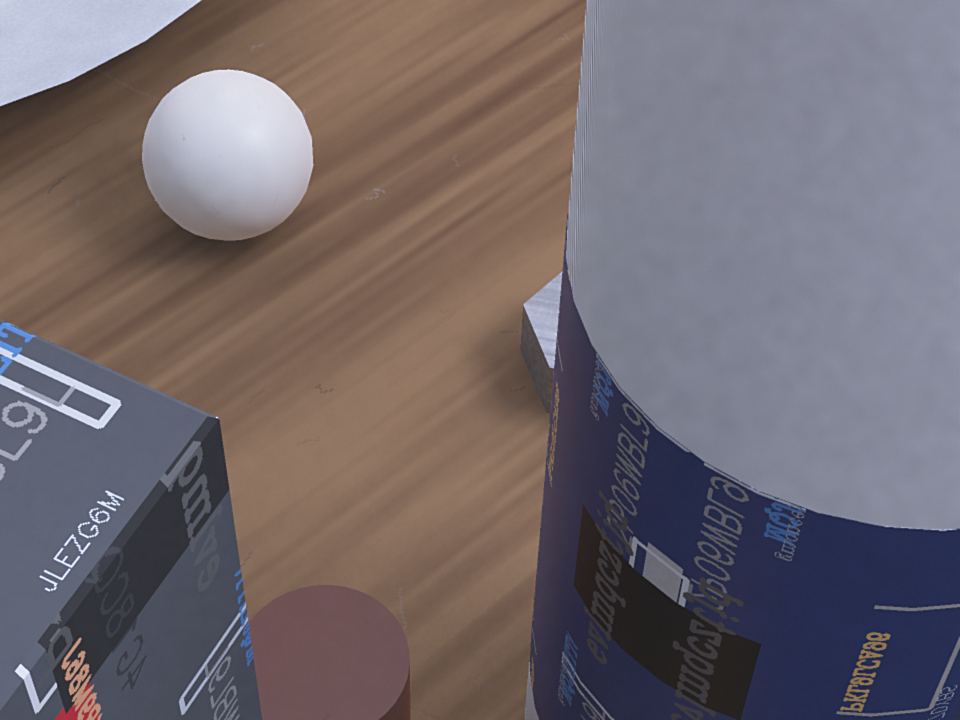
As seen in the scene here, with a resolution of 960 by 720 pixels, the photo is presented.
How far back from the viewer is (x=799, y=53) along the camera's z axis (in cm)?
18.8

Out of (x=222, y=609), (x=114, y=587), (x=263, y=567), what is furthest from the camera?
(x=263, y=567)

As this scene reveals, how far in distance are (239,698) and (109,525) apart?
0.055m

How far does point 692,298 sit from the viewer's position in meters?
0.226

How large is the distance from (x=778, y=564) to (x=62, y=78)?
0.273 meters

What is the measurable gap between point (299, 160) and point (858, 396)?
0.249m

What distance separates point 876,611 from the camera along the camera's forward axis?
0.255 metres

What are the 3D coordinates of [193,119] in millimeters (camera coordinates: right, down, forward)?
(-65, -54, 441)

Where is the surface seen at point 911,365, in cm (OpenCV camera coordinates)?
(4.7, 0.1, 21.5)

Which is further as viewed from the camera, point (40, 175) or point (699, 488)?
point (40, 175)

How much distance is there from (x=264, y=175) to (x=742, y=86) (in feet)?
0.846

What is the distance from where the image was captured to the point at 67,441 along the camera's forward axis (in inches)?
7.48

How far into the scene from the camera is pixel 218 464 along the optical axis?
19.7cm

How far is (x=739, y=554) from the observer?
254 millimetres

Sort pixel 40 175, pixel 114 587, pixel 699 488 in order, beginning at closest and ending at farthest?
pixel 114 587 < pixel 699 488 < pixel 40 175

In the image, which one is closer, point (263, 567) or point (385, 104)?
point (263, 567)

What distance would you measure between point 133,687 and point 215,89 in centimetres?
26.4

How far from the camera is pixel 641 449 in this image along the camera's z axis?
0.255 meters

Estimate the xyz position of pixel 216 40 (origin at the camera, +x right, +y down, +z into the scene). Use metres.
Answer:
(-0.069, -0.084, 0.512)

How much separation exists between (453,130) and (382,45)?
0.117 ft

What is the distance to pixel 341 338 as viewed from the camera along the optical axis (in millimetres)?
452

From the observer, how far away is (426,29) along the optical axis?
51.6 centimetres

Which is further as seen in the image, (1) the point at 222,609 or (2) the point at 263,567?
(2) the point at 263,567
